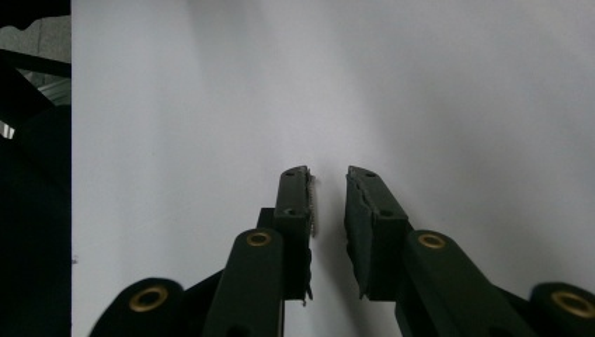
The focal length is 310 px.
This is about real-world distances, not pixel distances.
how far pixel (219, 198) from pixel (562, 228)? 13 cm.
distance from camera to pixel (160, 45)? 18 cm.
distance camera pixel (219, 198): 13 cm.
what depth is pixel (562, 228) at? 11 cm.
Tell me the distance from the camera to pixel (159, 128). 16 cm.
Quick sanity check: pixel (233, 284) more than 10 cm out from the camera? No.
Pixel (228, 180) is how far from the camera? 14 cm.
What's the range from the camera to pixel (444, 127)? 13 cm.
